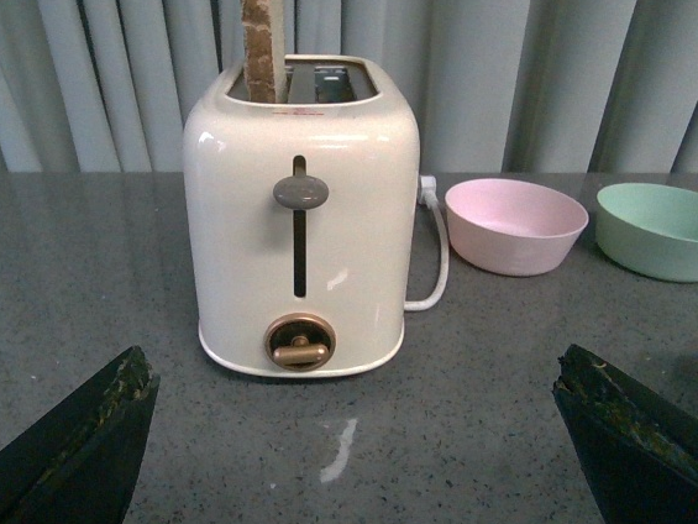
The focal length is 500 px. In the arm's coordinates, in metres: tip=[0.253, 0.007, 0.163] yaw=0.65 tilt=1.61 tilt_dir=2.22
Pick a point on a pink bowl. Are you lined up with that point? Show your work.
Pink bowl: pixel (488, 230)
Where the gripper would land, going straight down: below the picture
Error right in the picture: about 0.143 m
Error up in the picture: about 0.273 m
Picture right, in the arm's axes = (cos(yaw), sin(yaw)) = (cos(0.65), sin(0.65)) = (0.796, 0.605)
Picture up, in the arm's axes = (-sin(yaw), cos(yaw)) = (-0.605, 0.796)
Move = error right * picture right + error up * picture up = 0.143 * (0.796, 0.605) + 0.273 * (-0.605, 0.796) = (-0.051, 0.304) m
Target = tip + move = (0.253, 0.007) + (-0.051, 0.304) = (0.202, 0.311) m
Distance to move = sqrt((-0.051)^2 + 0.304^2) = 0.308 m
Lined up (within 0.02 m)? 0.308 >= 0.02, so no
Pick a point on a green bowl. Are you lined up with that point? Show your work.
Green bowl: pixel (657, 253)
Where the gripper would land, going straight down: below the picture
Error right in the picture: about 0.282 m
Error up in the picture: about 0.265 m
Picture right, in the arm's axes = (cos(yaw), sin(yaw)) = (cos(0.65), sin(0.65)) = (0.796, 0.605)
Picture up, in the arm's axes = (-sin(yaw), cos(yaw)) = (-0.605, 0.796)
Move = error right * picture right + error up * picture up = 0.282 * (0.796, 0.605) + 0.265 * (-0.605, 0.796) = (0.064, 0.382) m
Target = tip + move = (0.253, 0.007) + (0.064, 0.382) = (0.317, 0.389) m
Distance to move = sqrt(0.064^2 + 0.382^2) = 0.387 m
Lined up (within 0.02 m)? 0.387 >= 0.02, so no
